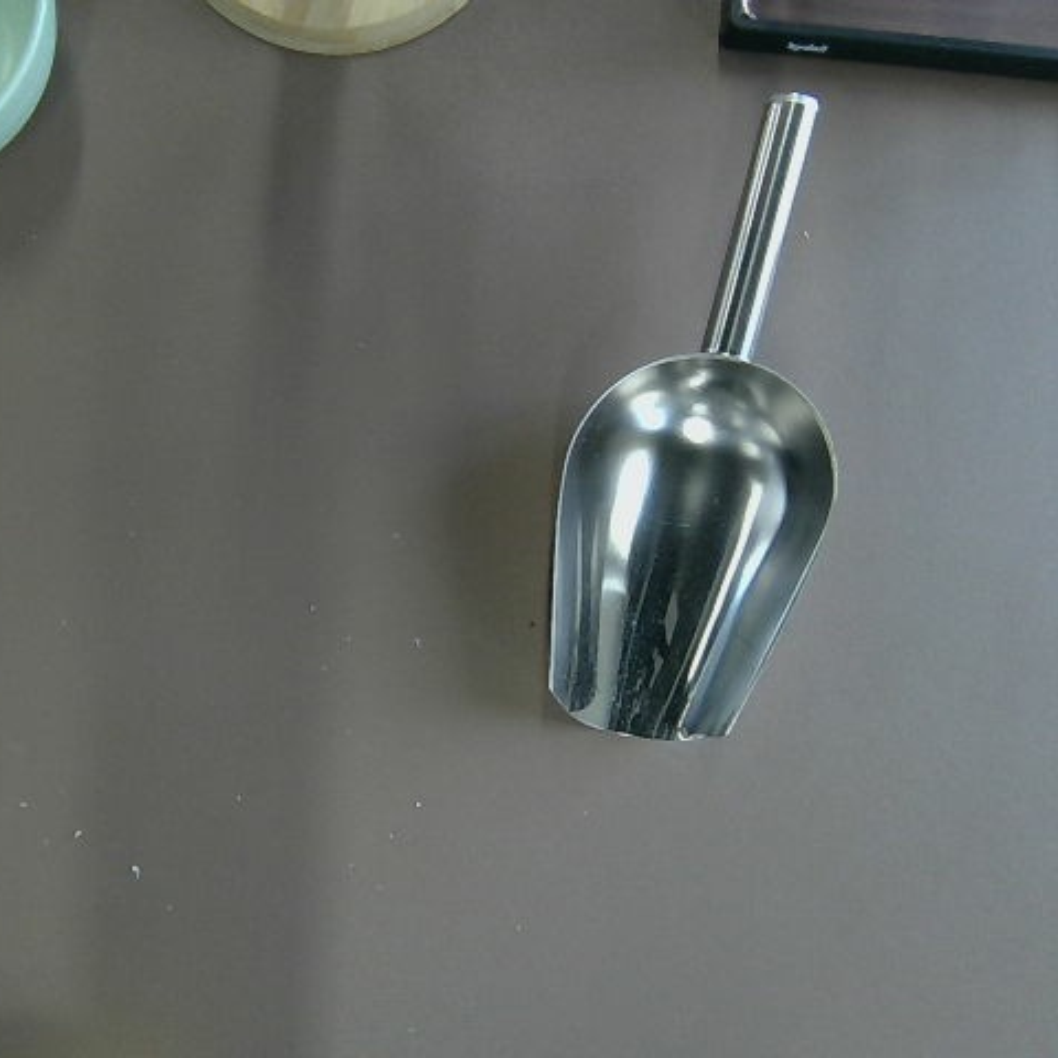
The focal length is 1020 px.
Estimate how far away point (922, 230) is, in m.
0.405
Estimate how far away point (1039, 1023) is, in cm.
39.1
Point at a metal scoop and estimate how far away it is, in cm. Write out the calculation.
Location: (702, 468)
Edges: (617, 382), (833, 459)
Size in pixels = sqrt((833 - 617)^2 + (459 - 382)^2) = 229 px
Real size: about 8.0 cm
Distance = focal length * real size / size in pixels = 1020 * 8.0 / 229 = 35.6 cm
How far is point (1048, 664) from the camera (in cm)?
39.7
